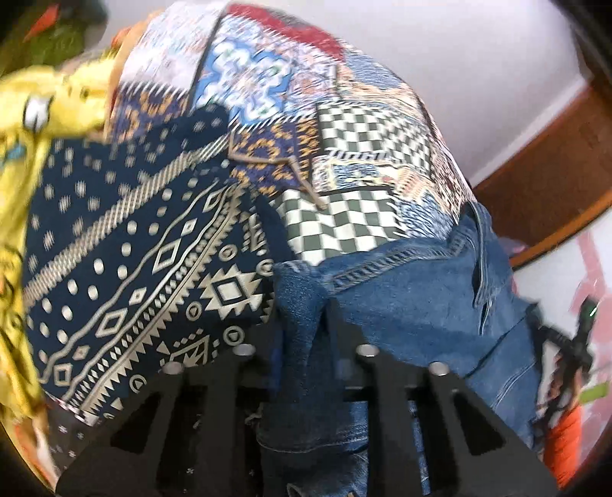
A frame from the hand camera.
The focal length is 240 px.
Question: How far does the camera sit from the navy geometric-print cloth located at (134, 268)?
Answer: approx. 12.1cm

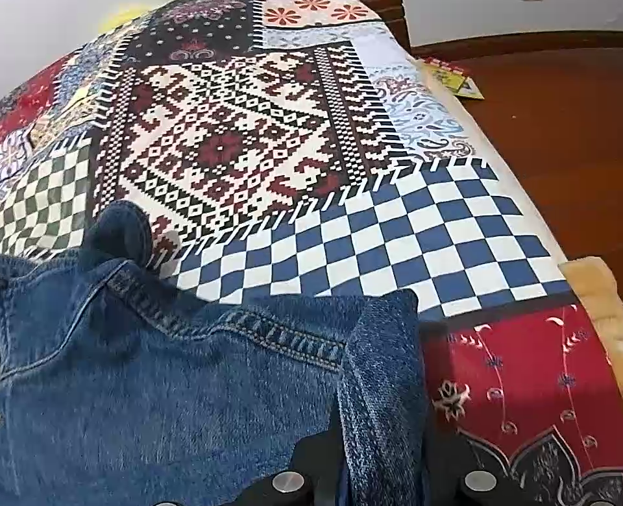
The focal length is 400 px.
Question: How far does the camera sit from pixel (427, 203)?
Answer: approx. 19.4cm

